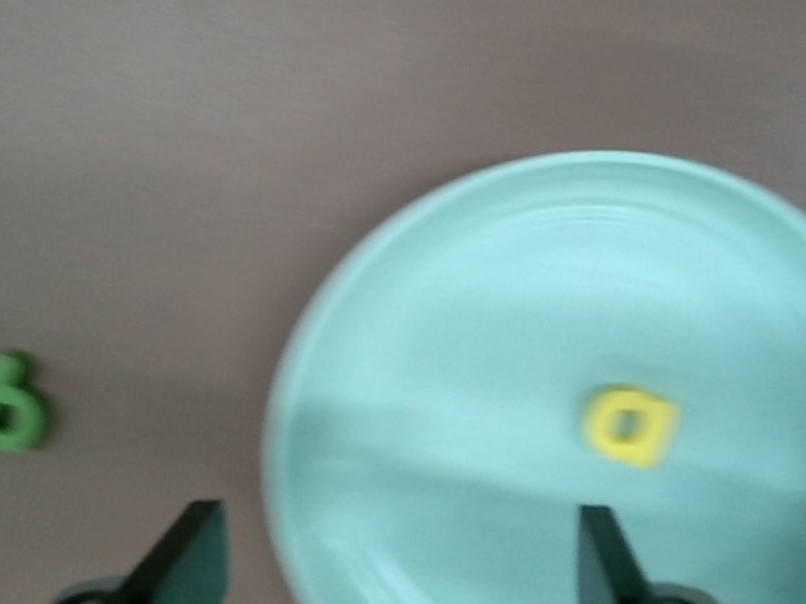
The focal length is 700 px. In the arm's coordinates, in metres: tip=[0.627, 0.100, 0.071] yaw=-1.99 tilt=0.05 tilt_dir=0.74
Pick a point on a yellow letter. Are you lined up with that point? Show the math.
Yellow letter: pixel (627, 422)
Spot straight below the gripper: (426, 440)
Error right in the image ≈ 0.065 m
Error up in the image ≈ 0.006 m
Image right, in the arm's axes = (cos(yaw), sin(yaw)) = (cos(-1.99), sin(-1.99)) = (-0.407, -0.913)
Image up, in the arm's axes = (-sin(yaw), cos(yaw)) = (0.913, -0.407)
Move = error right × image right + error up × image up = 0.065 × (-0.407, -0.913) + 0.006 × (0.913, -0.407) = (-0.021, -0.062) m
Target = tip + move = (0.627, 0.100) + (-0.021, -0.062) = (0.606, 0.038) m
Distance to move = √((-0.021)² + (-0.062)²) = 0.065 m
Lined up (within 0.02 m)? 0.065 ≥ 0.02, so no
